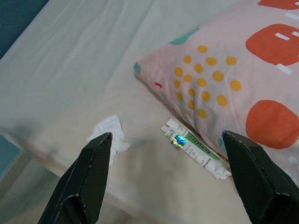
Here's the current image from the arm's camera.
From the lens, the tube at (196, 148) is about 330 mm away.
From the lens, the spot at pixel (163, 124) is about 369 mm away.
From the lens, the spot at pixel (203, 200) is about 298 mm away.
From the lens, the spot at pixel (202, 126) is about 285 mm away.
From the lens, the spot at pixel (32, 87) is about 499 mm away.
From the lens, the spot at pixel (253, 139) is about 219 mm away.
